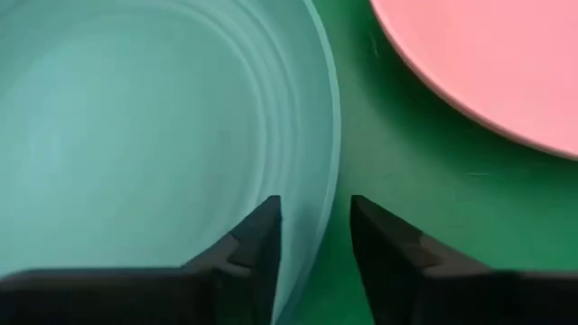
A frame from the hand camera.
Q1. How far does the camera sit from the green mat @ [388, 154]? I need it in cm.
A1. Approximately 12.8 cm

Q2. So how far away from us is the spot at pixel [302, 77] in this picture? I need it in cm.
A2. Approximately 13.4 cm

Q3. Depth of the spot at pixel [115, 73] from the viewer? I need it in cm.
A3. Approximately 14.8 cm

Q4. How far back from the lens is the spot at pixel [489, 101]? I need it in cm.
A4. Approximately 11.7 cm

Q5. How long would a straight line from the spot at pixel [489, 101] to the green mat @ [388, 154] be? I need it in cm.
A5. Approximately 4.4 cm

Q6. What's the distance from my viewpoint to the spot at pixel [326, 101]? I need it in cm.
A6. Approximately 13.2 cm

